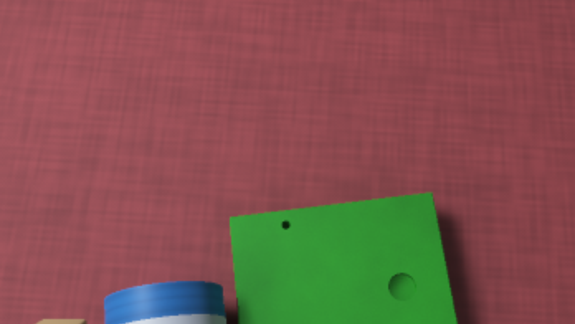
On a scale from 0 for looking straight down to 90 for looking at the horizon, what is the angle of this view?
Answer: 20 degrees
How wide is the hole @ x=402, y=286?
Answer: 0.5 in
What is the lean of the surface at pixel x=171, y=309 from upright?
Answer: 76 degrees
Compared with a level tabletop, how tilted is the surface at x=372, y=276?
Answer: 0 degrees
